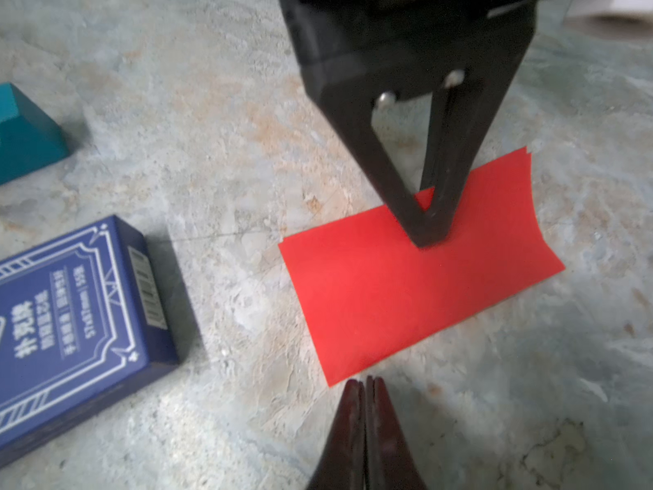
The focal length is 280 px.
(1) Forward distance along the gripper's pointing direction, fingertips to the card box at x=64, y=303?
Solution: 11 millimetres
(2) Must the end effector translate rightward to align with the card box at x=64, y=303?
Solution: no
